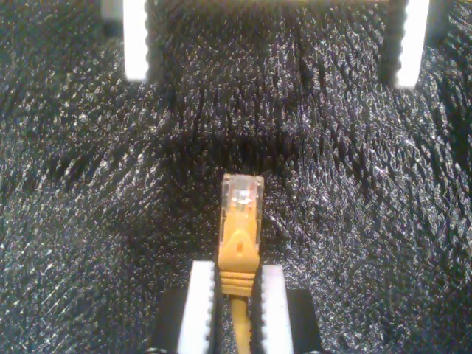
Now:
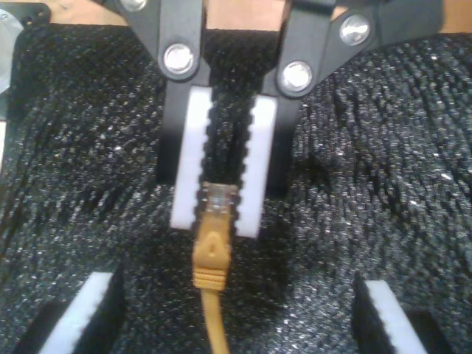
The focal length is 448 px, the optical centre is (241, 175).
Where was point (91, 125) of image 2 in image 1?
[55, 93]
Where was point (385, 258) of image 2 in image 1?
[350, 222]
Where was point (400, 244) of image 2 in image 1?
[365, 208]
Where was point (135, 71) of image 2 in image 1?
[98, 37]
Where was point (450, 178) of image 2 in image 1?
[413, 144]
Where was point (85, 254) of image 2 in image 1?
[53, 223]
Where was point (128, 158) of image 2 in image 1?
[94, 127]
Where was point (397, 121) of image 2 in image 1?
[362, 88]
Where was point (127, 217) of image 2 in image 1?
[95, 186]
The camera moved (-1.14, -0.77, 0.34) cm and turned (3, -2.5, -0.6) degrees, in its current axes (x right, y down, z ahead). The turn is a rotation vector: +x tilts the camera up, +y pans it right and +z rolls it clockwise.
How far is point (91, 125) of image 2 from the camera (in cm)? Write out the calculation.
Same point in image 1: (55, 93)
Lens distortion: small
Without the rotation = (55, 93) rotated by (-3, 2.5, 0.6) degrees = (80, 116)
Shift in x = 80 − 91 = -11 px
Pixels from centre = 80 − 241 = -161 px
Depth = (focal length × move right − pixels from centre × move ahead) / shift = (448 × (-1.14) − (-161) × 0.34) / (-11) = (-510.72 − (-54.74)) / (-11) = -455.98 / (-11) = 41.5 cm
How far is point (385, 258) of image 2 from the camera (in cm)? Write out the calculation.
Same point in image 1: (350, 222)
Lens distortion: small
Without the rotation = (350, 222) rotated by (-3, 2.5, 0.6) degrees = (371, 248)
Shift in x = 371 − 385 = -14 px
Pixels from centre = 371 − 241 = 130 px
Depth = (focal length × move right − pixels from centre × move ahead) / shift = (448 × (-1.14) − 130 × 0.34) / (-14) = (-510.72 − 44.2) / (-14) = -554.92 / (-14) = 39.6 cm
